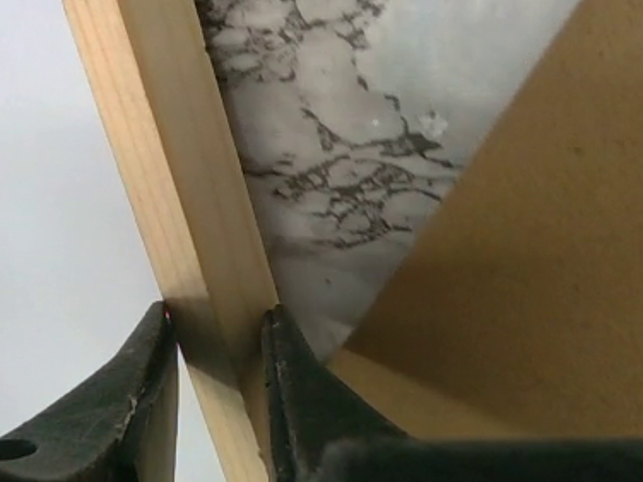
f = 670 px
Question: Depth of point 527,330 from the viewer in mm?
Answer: 130 millimetres

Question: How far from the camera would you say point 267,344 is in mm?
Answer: 121 millimetres

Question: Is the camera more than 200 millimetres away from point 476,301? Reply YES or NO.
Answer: NO

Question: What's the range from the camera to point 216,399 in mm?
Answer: 148 millimetres

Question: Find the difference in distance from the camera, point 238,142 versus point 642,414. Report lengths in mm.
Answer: 21 millimetres

